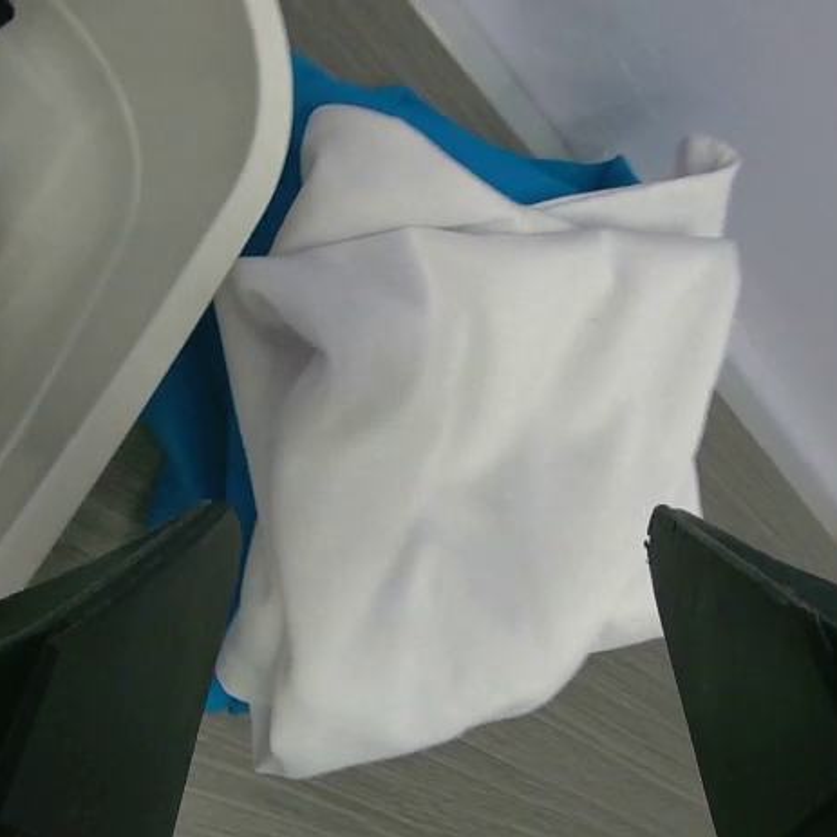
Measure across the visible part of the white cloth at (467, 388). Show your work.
Real size ≈ 17.2 cm
Edge pixels: (436, 742), (486, 187)
Apparent size = √((486 − 436)² + (742 − 187)²) = 557 px
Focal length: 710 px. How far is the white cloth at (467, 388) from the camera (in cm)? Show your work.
Depth = focal length × real size / apparent size = 710 × 17.2 / 557 = 21.9 cm
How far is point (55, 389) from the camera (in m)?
0.189
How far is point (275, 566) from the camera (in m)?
0.189
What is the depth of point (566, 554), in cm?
24.5
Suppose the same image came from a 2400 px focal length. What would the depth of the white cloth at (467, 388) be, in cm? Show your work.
Depth = focal length × real size / apparent size = 2400 × 17.2 / 557 = 74.1 cm
